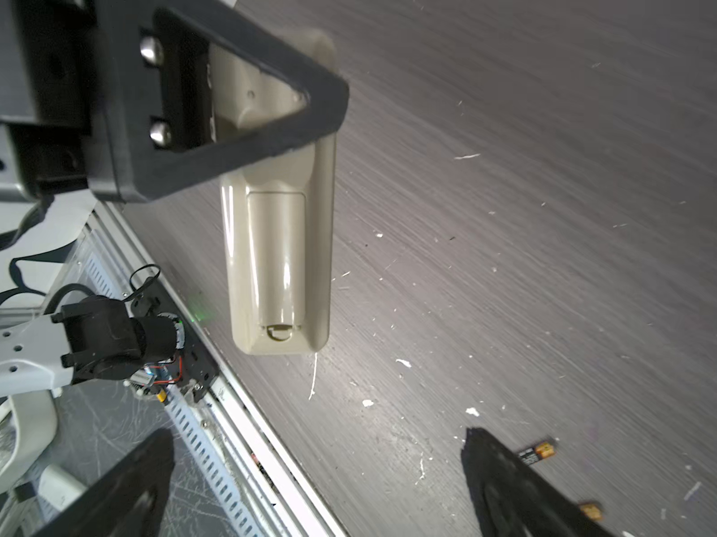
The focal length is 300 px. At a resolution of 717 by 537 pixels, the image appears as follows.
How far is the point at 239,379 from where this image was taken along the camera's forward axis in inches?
15.52

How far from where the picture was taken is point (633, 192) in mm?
290

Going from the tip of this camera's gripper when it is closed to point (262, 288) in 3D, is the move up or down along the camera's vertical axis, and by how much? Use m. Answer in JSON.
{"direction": "up", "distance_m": 0.043}

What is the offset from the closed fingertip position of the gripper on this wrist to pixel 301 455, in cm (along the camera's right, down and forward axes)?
(-5.7, 16.1, 26.5)

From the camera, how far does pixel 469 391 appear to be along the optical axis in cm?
31.2

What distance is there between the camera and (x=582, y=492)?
281mm

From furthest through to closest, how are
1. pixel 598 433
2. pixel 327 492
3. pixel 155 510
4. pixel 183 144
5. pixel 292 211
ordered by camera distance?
pixel 327 492 → pixel 598 433 → pixel 292 211 → pixel 183 144 → pixel 155 510

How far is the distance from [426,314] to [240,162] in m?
0.266

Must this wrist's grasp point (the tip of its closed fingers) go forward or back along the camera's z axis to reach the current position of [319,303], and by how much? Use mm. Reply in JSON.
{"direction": "forward", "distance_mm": 50}

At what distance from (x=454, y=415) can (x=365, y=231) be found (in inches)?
8.03

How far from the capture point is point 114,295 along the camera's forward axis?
0.483 metres

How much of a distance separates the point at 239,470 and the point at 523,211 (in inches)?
17.22

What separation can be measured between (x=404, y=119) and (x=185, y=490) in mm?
546

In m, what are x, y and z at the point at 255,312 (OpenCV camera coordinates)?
(-0.048, 0.019, 0.134)

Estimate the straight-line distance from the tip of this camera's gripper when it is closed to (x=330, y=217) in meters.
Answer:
0.084

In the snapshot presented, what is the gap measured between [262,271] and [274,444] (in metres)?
0.324

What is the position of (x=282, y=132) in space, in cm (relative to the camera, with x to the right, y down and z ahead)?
(-2.8, -4.5, 10.5)

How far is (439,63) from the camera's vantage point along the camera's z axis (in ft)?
1.144

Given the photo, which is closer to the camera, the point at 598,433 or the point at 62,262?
the point at 598,433

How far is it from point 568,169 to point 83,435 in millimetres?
788

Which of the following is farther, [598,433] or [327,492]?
[327,492]

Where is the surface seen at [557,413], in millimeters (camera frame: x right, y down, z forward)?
(174, 121, 291)

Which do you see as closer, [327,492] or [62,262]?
[327,492]

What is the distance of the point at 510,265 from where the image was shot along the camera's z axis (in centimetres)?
31.2

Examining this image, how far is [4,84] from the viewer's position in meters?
0.061

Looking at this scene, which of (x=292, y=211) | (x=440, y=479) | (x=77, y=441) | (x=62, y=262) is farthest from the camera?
(x=62, y=262)

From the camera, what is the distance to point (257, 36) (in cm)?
9.4
